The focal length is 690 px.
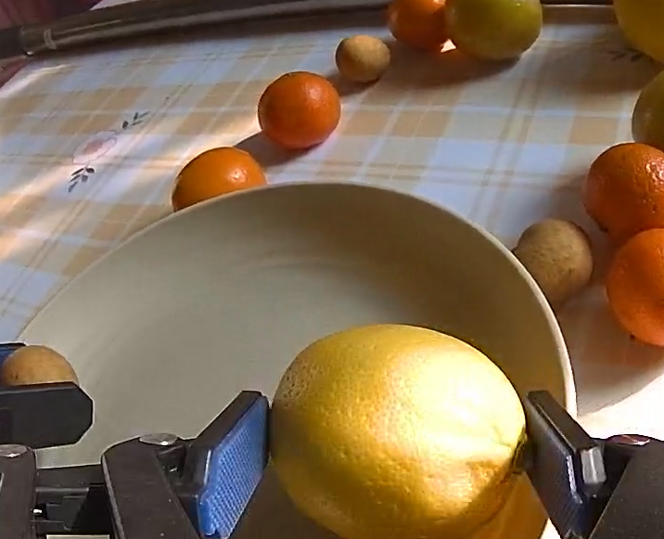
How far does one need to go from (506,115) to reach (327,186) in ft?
0.326

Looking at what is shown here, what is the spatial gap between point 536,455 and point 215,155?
0.656 ft

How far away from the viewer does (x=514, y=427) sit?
0.122 meters

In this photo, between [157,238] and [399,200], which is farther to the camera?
[157,238]

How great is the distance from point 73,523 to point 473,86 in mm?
278

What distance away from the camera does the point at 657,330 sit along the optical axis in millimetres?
179

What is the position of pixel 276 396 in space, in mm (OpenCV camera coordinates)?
(-11, 25, 135)

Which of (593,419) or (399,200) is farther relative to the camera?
(399,200)

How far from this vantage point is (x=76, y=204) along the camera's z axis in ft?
1.151

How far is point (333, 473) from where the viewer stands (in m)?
0.120

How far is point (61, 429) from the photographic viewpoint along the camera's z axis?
19.1cm

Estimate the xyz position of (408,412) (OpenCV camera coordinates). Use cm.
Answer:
(1.3, 2.5, 11.9)

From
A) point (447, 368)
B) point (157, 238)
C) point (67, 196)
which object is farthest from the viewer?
point (67, 196)

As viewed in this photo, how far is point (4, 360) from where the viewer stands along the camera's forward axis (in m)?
0.206

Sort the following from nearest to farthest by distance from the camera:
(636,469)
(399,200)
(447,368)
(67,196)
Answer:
(636,469) → (447,368) → (399,200) → (67,196)

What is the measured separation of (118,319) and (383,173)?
12.3cm

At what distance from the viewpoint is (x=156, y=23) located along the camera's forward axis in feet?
1.527

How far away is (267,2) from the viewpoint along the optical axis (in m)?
0.416

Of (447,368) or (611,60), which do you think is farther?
(611,60)

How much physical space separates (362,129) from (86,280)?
0.464 feet

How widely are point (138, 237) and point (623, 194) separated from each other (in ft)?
0.577

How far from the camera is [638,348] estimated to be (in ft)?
0.636

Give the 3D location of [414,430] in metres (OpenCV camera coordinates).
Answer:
(0.014, 0.028, 0.118)
